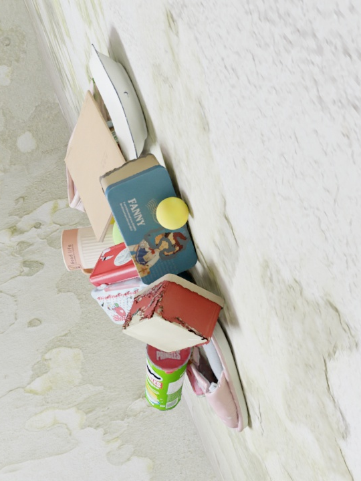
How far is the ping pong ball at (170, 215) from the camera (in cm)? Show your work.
Edges: (155, 213), (189, 213)
Real size ≈ 4.2 cm
Size in pixels = 189 - 155 = 34 px
Focal length ≈ 610 px
Distance from the camera = focal length * real size / size in pixels = 610 * 4.2 / 34 = 75.4 cm
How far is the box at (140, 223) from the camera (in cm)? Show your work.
Edges: (131, 160), (175, 274)
Real size ≈ 16.2 cm
Size in pixels = sqrt((175 - 131)^2 + (274 - 160)^2) = 122 px
Distance from the camera = focal length * real size / size in pixels = 610 * 16.2 / 122 = 81.0 cm
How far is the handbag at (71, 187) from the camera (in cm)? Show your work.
Edges: (93, 81), (82, 211)
Real size ≈ 24.0 cm
Size in pixels = sqrt((93 - 82)^2 + (211 - 81)^2) = 130 px
Distance from the camera = focal length * real size / size in pixels = 610 * 24.0 / 130 = 112.6 cm
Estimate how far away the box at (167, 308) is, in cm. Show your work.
Edges: (135, 297), (213, 332)
Real size ≈ 11.5 cm
Size in pixels = sqrt((213 - 135)^2 + (332 - 297)^2) = 85 px
Distance from the camera = focal length * real size / size in pixels = 610 * 11.5 / 85 = 82.5 cm
